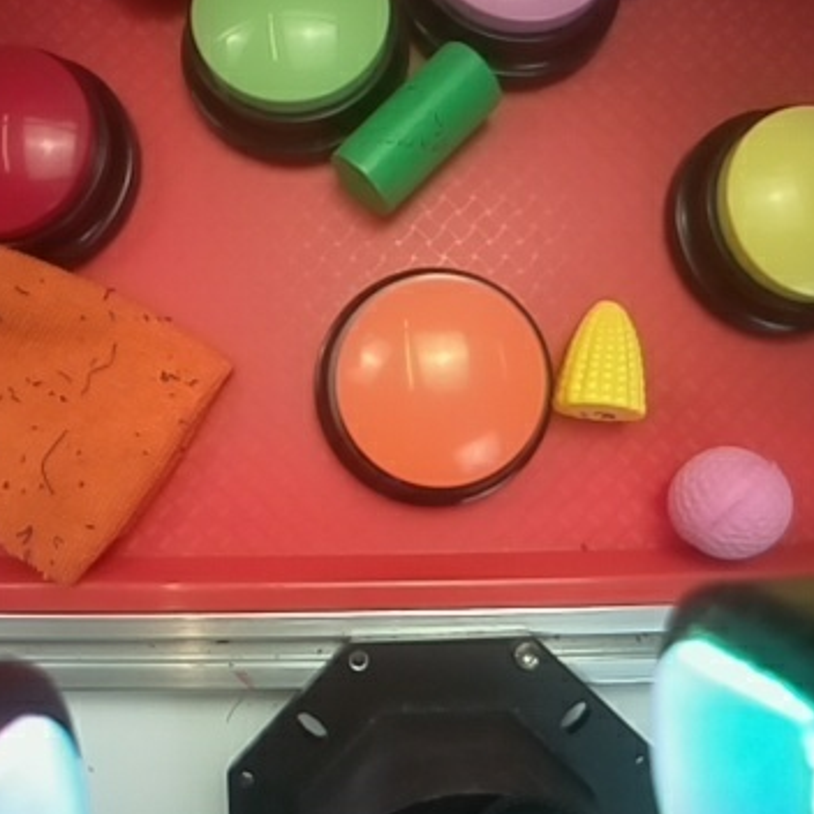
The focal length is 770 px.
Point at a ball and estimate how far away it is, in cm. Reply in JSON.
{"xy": [734, 505], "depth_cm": 26.0}
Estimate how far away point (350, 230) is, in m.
0.296
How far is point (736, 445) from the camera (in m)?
0.294
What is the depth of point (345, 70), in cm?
26.6
